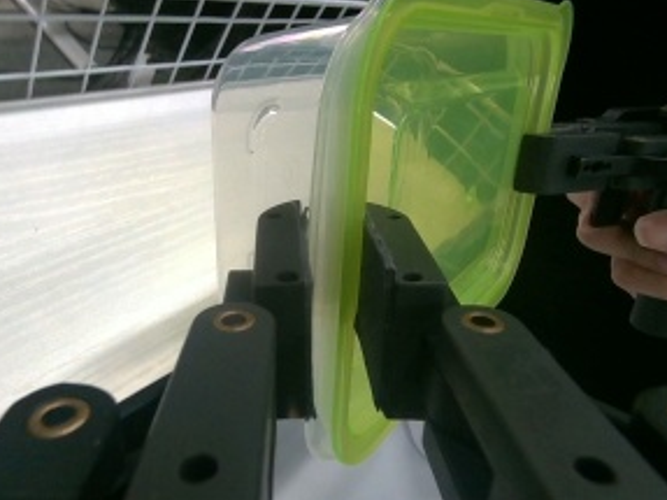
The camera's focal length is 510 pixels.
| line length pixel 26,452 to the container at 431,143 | 0.17 m |
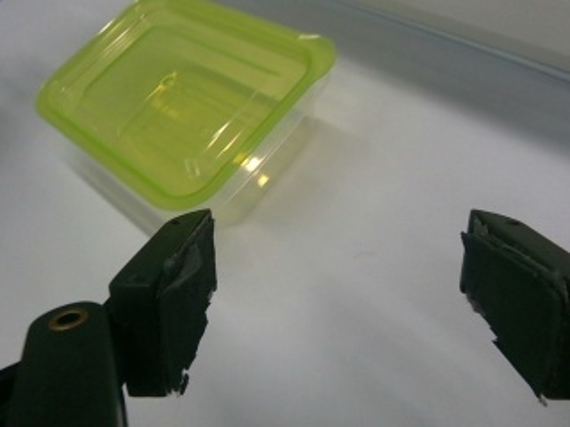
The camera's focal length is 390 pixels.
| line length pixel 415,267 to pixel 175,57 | 0.18 m |
